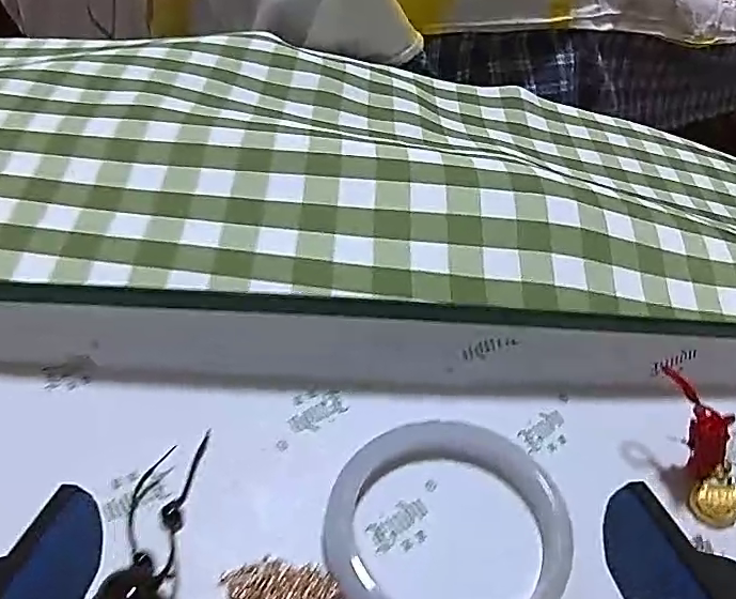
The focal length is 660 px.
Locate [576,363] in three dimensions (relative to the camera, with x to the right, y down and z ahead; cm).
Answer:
(6.8, 2.1, 20.8)

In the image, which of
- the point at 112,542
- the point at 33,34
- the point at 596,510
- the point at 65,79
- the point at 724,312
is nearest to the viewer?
the point at 112,542

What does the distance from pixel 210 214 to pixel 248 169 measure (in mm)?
29

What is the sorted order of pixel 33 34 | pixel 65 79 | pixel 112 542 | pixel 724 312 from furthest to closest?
pixel 33 34 → pixel 65 79 → pixel 724 312 → pixel 112 542

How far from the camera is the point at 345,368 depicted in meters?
0.197

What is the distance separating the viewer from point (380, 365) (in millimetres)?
198

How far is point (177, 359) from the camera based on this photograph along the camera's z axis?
18.6cm

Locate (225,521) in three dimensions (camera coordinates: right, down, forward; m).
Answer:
(-0.038, 0.059, 0.166)

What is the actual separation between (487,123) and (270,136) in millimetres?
152

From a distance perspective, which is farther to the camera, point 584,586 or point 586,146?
point 586,146

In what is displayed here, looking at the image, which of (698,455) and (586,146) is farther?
(586,146)

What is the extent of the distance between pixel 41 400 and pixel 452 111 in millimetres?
286

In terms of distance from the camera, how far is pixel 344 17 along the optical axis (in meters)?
0.388

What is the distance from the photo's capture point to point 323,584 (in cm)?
15.7

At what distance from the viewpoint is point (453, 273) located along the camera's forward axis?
0.817 ft

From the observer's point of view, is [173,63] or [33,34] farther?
[33,34]

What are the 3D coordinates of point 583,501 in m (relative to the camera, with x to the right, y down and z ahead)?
(0.067, 0.062, 0.188)

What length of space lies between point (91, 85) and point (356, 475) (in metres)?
0.239

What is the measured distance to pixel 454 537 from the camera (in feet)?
0.571

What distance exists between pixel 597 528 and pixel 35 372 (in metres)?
0.178

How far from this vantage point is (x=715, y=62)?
0.756 metres

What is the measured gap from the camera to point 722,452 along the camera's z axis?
0.187 m

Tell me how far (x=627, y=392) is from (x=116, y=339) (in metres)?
0.170
